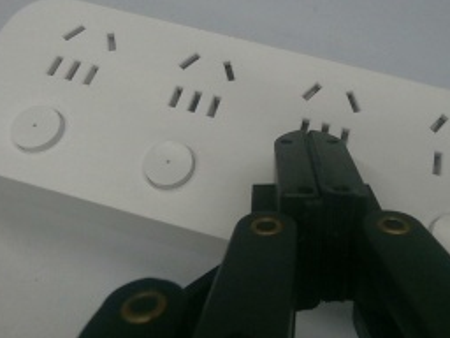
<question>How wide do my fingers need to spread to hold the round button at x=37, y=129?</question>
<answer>around 1.4 cm</answer>
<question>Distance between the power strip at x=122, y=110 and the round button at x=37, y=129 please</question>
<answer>around 2.4 cm</answer>
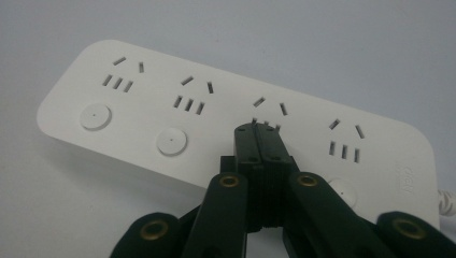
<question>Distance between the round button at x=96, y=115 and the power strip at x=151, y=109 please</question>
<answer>around 2.7 cm</answer>
